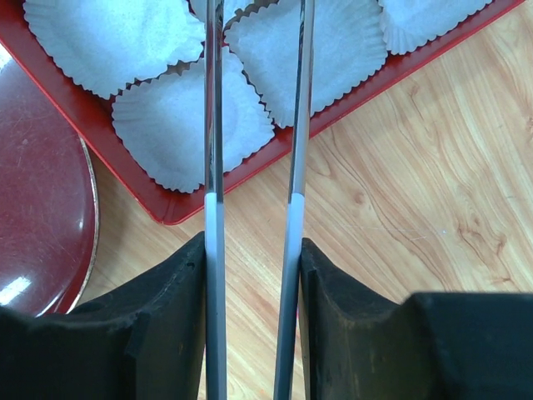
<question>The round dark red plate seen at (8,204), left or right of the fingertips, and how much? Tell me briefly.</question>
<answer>Approximately 16.3 centimetres left.</answer>
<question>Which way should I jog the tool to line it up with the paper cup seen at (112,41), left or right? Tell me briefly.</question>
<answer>Left!</answer>
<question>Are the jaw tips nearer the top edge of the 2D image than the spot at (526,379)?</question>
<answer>Yes.</answer>
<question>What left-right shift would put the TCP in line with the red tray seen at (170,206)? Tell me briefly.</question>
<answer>Just about 5.2 centimetres left.</answer>
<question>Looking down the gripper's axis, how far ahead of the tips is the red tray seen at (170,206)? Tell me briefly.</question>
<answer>The red tray seen at (170,206) is 4.9 centimetres ahead.</answer>
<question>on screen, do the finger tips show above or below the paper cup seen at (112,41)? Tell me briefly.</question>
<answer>The finger tips appear below the paper cup seen at (112,41) in the picture.</answer>
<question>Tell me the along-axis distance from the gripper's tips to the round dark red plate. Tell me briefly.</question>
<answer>Approx. 6.1 centimetres.</answer>
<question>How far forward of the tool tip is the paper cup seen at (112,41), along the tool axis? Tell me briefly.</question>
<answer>Still 11.7 centimetres.</answer>
